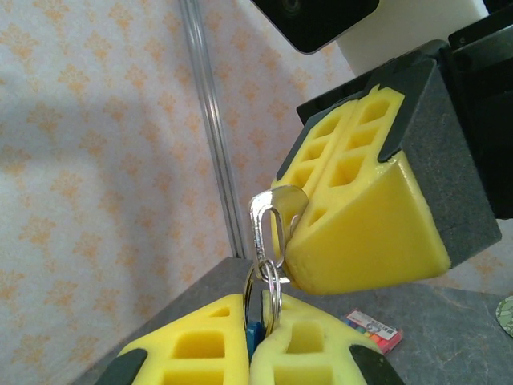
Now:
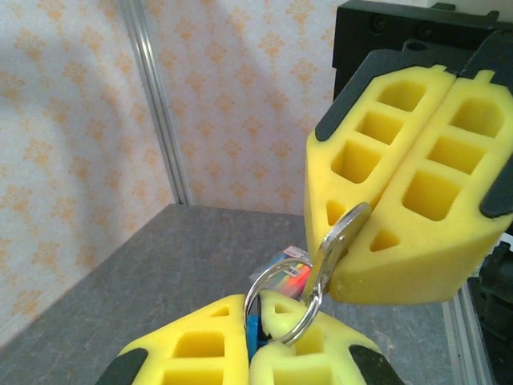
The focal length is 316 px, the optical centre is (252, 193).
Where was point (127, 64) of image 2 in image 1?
[195, 123]
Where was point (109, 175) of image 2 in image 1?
[171, 225]
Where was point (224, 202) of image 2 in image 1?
hidden
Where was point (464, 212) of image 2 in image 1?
moved
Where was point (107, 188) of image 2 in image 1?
[169, 238]
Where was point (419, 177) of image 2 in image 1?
moved
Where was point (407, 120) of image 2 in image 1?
moved
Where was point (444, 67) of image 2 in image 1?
moved
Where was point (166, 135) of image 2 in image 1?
[227, 188]
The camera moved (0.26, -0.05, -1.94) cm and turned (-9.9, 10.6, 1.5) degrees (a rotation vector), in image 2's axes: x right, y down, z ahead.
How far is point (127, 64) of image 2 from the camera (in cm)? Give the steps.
Match in image 1: (195, 123)
Lens distortion: small
Corrected for the turn = (195, 123) rotated by (9.9, -10.6, -1.5) degrees = (124, 59)
Parallax in y = 59 − 64 = -5 px, too small to triangulate
Depth by eye ≈ 78.3 cm
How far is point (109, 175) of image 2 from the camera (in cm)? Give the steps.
Match in image 1: (171, 225)
Lens distortion: small
Corrected for the turn = (171, 225) rotated by (9.9, -10.6, -1.5) degrees = (105, 173)
Parallax in x = 105 − 109 = -4 px, too small to triangulate
Depth by eye ≈ 75.9 cm
